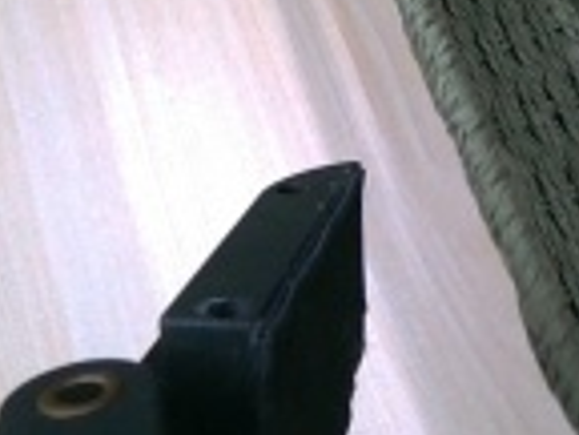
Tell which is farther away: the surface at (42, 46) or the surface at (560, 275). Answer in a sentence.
In terms of distance to the camera, between the surface at (42, 46) and the surface at (560, 275) the larger belongs to the surface at (42, 46).

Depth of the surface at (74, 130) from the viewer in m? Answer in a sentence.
Relative to the camera, the surface at (74, 130) sits at a depth of 0.311m.

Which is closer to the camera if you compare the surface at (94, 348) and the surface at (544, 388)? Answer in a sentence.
Of the surface at (94, 348) and the surface at (544, 388), the lower depth value goes to the surface at (544, 388).

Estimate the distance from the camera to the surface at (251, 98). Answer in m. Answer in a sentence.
As far as I can tell, the surface at (251, 98) is 0.290m from the camera.

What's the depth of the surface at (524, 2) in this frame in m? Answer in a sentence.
In this image, the depth of the surface at (524, 2) is roughly 0.260m.

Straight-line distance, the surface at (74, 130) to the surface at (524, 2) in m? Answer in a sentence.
In the real scene, the surface at (74, 130) and the surface at (524, 2) are separated by 0.153m, point to point.

